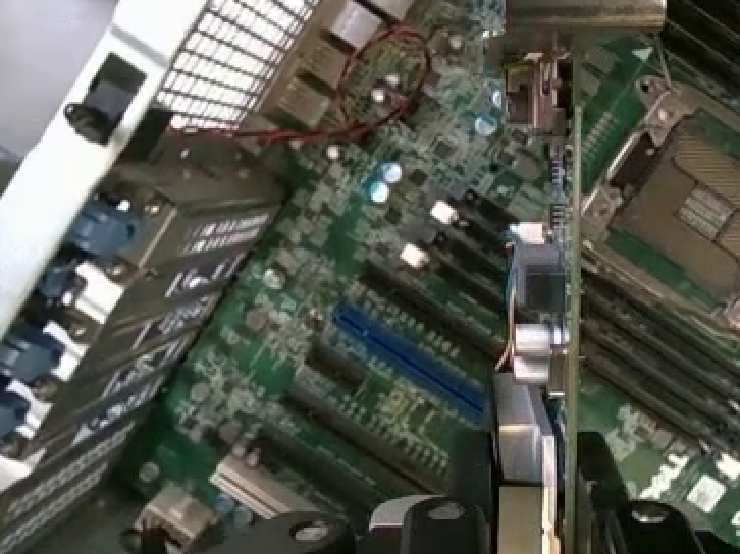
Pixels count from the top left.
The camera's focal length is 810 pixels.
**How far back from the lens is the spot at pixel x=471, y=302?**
Looks like 12.8 inches.

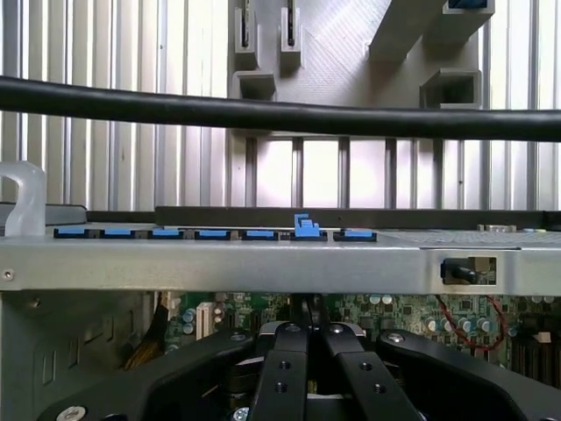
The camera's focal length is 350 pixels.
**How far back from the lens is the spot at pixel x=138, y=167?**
Looks like 11.7 inches.

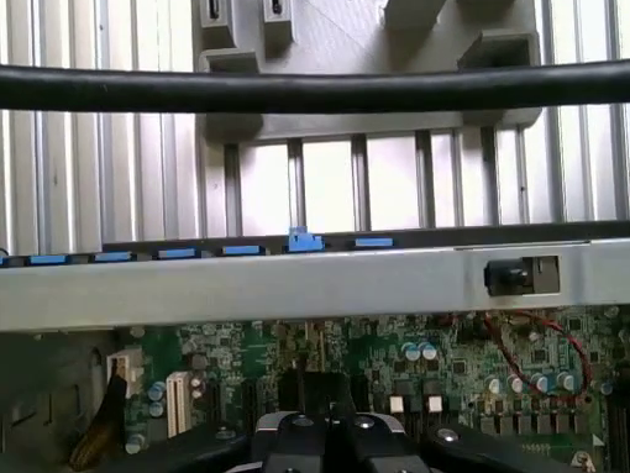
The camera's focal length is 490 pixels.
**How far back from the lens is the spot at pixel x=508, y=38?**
Looks like 10.6 inches.

